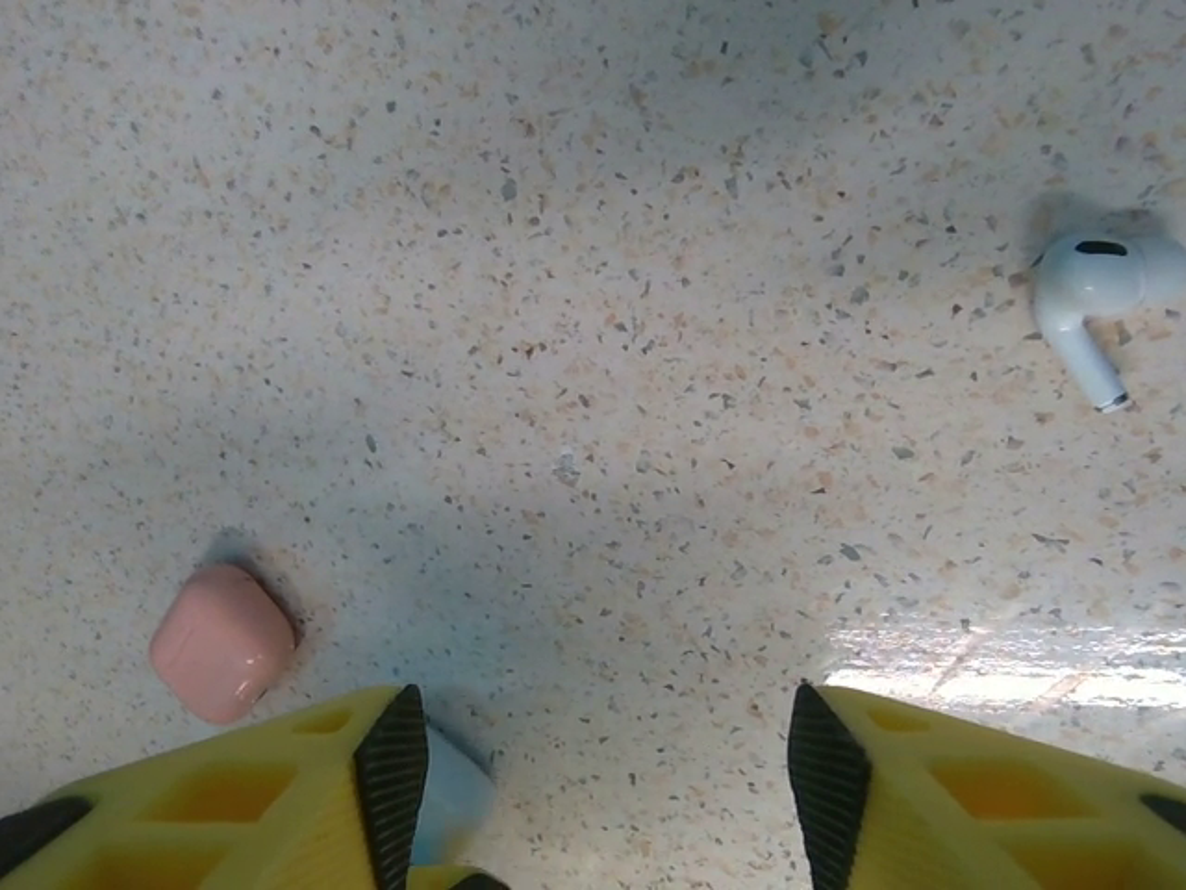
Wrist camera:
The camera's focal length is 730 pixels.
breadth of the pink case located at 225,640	0.042 meters
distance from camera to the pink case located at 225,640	0.235 meters
